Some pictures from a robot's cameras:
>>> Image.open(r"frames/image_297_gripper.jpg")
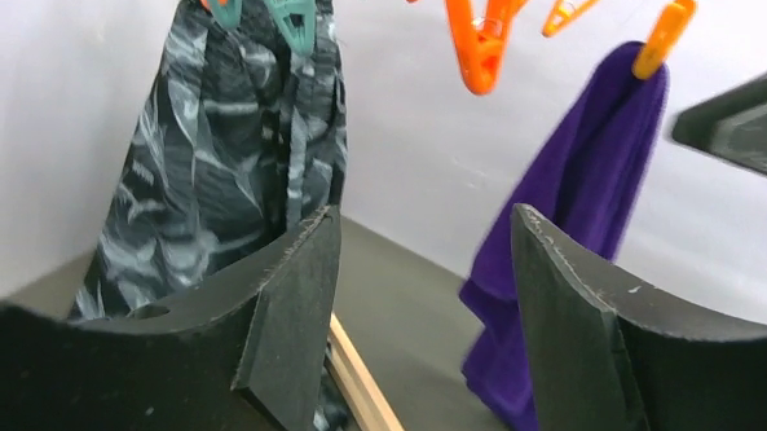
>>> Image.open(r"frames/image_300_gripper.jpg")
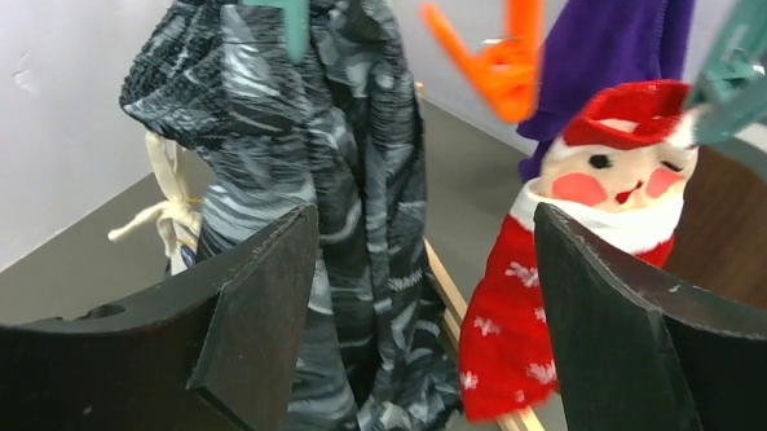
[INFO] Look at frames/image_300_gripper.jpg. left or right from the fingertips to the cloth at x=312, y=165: left
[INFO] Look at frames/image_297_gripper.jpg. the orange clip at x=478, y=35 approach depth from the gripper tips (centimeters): 10
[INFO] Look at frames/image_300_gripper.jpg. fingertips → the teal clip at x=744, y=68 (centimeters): 11
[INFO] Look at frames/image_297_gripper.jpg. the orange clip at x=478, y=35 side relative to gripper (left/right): right
